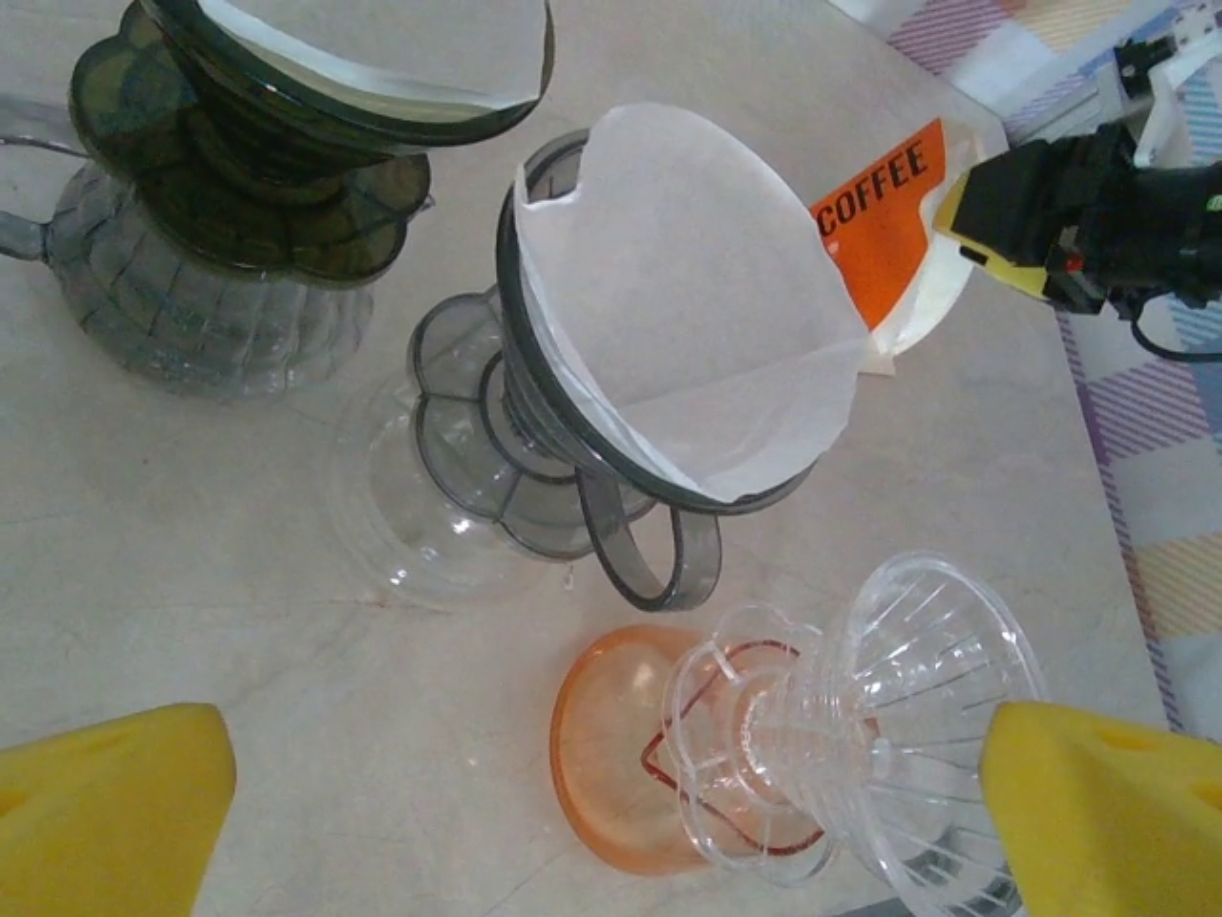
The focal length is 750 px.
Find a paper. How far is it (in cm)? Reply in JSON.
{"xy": [701, 329], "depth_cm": 22.0}
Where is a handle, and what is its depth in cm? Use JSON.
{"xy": [697, 535], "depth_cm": 17.7}
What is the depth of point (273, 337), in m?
0.26
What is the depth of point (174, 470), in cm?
27.0
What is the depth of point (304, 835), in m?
0.26
